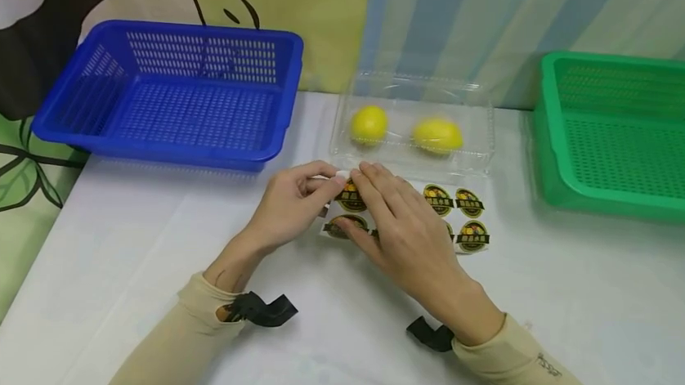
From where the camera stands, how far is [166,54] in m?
0.627

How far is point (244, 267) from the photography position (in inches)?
15.00

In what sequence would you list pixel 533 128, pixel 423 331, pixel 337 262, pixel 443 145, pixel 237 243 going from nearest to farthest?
pixel 237 243, pixel 423 331, pixel 337 262, pixel 443 145, pixel 533 128

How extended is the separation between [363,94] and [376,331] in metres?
0.403

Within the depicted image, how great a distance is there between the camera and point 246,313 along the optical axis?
0.389 meters

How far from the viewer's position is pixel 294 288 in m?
0.495

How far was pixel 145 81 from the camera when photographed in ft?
2.134

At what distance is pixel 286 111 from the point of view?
0.512m

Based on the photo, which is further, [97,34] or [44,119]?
[97,34]

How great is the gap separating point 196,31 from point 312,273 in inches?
18.14

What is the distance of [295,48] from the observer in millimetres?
574

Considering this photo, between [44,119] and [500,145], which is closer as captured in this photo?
[44,119]

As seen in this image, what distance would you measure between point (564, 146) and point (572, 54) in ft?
0.600

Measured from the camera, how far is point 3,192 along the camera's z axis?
44.0 centimetres

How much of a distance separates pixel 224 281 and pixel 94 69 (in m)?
0.455

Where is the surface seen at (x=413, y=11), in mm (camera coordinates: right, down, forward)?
(91, -264, 518)

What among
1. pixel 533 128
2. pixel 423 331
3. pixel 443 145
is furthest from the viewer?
pixel 533 128

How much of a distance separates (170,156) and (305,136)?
21.7 cm

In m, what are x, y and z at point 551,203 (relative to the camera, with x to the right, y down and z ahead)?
(0.296, 0.017, 0.594)

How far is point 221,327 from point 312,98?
17.18 inches

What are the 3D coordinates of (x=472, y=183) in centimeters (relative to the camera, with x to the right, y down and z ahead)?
(19.3, -1.5, 60.7)

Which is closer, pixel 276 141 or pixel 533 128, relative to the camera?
pixel 276 141

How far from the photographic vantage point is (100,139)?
0.572 metres
